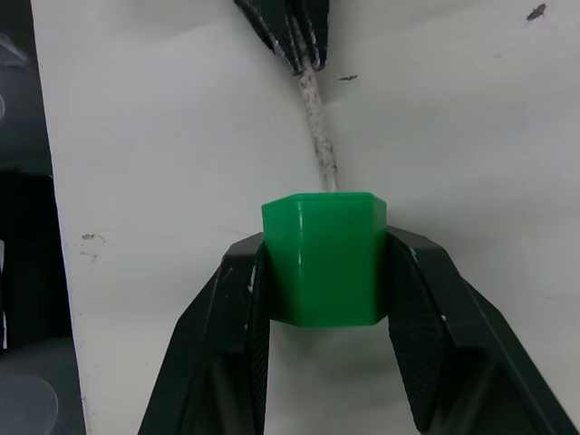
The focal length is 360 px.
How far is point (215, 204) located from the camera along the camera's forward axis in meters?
0.111

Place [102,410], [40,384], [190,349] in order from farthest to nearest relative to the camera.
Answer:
[40,384] > [102,410] > [190,349]

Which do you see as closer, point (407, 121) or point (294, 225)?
point (294, 225)

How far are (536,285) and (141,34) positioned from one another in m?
0.151

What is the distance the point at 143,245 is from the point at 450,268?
8.9 cm

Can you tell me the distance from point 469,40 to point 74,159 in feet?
0.448

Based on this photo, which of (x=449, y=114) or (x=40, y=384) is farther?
(x=40, y=384)

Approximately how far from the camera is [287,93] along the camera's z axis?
0.374ft

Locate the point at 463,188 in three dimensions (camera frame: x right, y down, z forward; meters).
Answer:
(0.051, -0.008, 0.105)

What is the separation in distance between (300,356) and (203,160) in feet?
0.217

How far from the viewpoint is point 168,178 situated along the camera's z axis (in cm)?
11.5

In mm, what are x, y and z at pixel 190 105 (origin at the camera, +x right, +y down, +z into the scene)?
(-33, -36, 118)

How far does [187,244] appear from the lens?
0.362 feet

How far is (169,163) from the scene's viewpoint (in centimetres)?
11.6

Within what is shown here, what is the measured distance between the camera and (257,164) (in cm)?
11.1

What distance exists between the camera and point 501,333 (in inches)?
2.37

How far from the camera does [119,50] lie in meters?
0.126

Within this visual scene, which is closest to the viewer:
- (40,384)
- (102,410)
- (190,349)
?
(190,349)

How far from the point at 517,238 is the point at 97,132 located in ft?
0.450

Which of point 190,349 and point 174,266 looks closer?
point 190,349

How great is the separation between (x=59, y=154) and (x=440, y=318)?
0.417 feet

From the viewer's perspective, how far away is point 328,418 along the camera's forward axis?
0.084 m

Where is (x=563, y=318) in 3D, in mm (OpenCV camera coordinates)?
(75, 29, 96)
